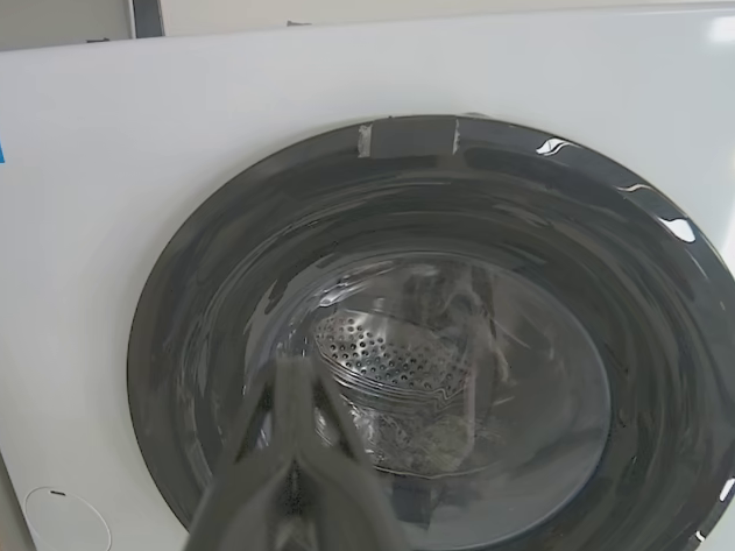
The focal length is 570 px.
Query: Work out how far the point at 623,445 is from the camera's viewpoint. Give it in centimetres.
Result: Maybe 43.8cm.
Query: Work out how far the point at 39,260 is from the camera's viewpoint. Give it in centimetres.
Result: Maybe 43.3cm.
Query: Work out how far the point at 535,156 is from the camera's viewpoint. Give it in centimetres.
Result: Maybe 38.4cm.
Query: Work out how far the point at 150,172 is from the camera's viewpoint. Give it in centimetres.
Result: Maybe 40.8cm.
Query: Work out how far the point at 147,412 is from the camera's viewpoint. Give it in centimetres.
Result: Maybe 44.8cm.
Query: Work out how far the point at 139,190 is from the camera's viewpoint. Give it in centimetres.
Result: Maybe 41.3cm.
